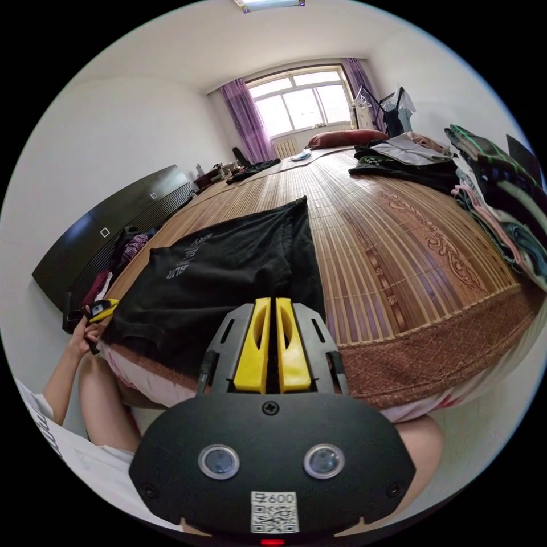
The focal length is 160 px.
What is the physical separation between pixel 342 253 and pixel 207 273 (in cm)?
28.5

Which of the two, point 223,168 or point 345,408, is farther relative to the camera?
point 223,168

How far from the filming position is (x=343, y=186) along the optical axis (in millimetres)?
426

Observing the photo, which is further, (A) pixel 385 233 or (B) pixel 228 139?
(B) pixel 228 139

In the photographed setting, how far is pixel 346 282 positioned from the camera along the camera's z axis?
8.43 inches

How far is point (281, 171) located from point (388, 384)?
1210 millimetres

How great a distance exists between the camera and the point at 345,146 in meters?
0.964

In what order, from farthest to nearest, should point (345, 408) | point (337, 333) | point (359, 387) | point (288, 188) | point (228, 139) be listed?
1. point (228, 139)
2. point (288, 188)
3. point (337, 333)
4. point (359, 387)
5. point (345, 408)

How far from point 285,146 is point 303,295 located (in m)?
4.987

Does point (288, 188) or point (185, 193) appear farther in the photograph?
point (185, 193)

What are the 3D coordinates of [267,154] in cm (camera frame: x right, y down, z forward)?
(-12.9, -347.3, 365.0)

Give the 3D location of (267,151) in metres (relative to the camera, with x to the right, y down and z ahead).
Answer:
(-0.128, -3.529, 3.588)

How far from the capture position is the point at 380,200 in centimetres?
29.3

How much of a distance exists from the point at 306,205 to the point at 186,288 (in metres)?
0.390

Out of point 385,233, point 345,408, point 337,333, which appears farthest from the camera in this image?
point 385,233

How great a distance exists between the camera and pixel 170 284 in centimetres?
38.6

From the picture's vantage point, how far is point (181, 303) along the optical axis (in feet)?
1.037

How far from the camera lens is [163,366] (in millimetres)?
236

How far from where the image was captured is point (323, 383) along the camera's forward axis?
0.181 feet

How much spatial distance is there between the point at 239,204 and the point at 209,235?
261mm

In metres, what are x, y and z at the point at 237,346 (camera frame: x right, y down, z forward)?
(-0.017, 0.032, 0.073)

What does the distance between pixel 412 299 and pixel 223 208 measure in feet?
2.792

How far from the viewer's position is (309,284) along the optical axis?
230 mm
